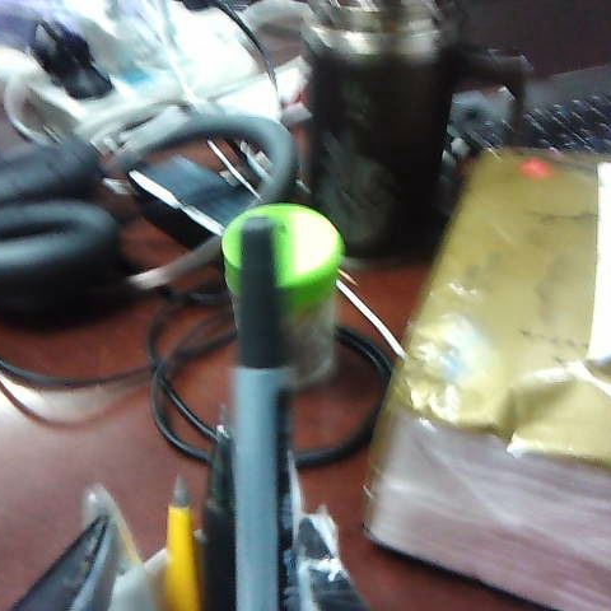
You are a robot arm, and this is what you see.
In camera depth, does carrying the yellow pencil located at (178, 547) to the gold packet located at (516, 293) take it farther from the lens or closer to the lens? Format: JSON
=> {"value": "farther"}
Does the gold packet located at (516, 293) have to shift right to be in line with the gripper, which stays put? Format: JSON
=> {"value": false}
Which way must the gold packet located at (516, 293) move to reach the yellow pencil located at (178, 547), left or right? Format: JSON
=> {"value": "left"}
